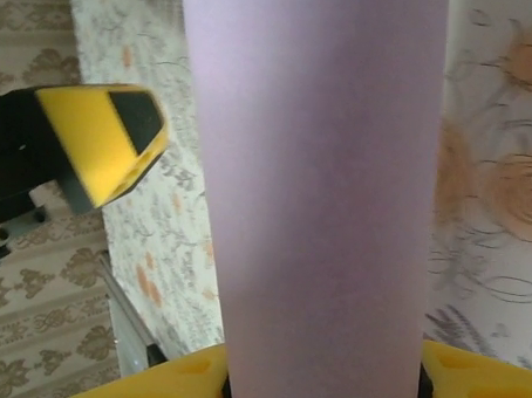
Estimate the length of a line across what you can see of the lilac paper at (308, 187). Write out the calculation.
True span ≈ 3.1 cm
Opposite edges: (206, 187), (431, 187)
Span in the image = 431 - 206 = 225 px
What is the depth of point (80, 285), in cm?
68.3
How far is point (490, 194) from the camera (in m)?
0.141
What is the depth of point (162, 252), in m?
0.428
